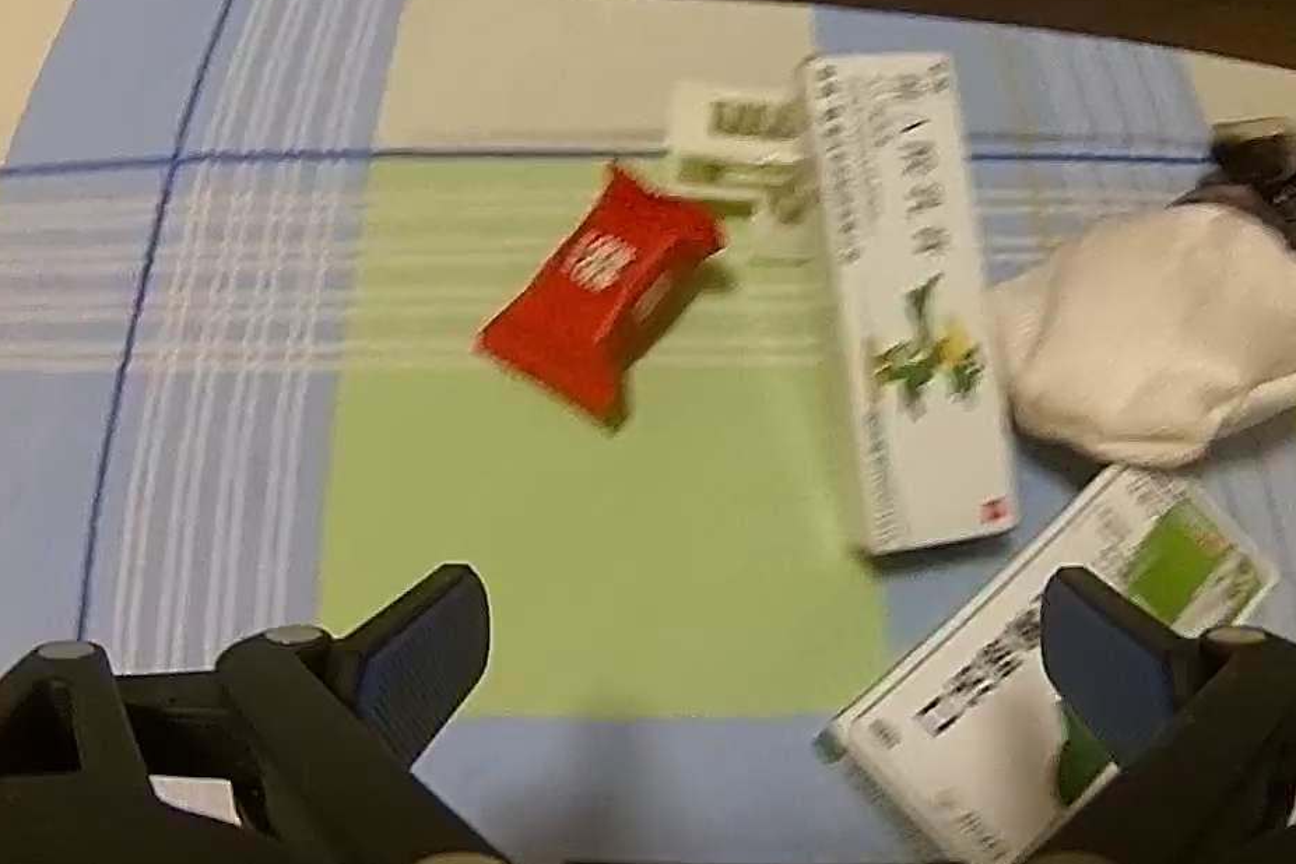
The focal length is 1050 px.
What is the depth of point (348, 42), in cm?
33.4
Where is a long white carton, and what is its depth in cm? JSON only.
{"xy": [913, 304], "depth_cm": 25.6}
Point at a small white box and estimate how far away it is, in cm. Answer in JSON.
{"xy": [731, 133], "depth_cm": 30.9}
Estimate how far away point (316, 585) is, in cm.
24.9
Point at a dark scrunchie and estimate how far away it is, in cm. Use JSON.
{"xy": [1261, 171], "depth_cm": 30.9}
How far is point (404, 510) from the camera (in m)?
0.26
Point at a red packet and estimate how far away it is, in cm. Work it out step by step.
Position in the image: (603, 288)
Opposite edges: (541, 388), (659, 193)
Apparent size = √((659 - 541)² + (388 - 193)²) = 228 px
Physical size ≈ 6.3 cm
Distance from the camera = focal length · physical size / apparent size = 1050 · 6.3 / 228 = 29.0 cm
